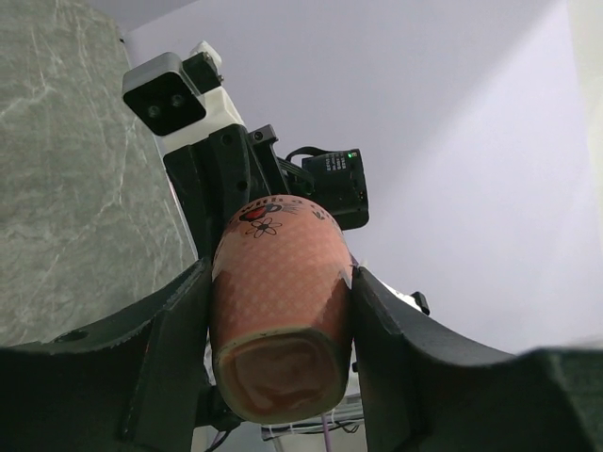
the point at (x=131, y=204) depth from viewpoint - 66.5 centimetres
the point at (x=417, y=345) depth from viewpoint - 7.1 centimetres
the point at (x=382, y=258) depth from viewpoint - 85.7 centimetres
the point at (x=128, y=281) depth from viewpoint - 60.7 centimetres
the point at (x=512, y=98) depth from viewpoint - 75.4 centimetres
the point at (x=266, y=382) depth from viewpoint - 12.3 centimetres
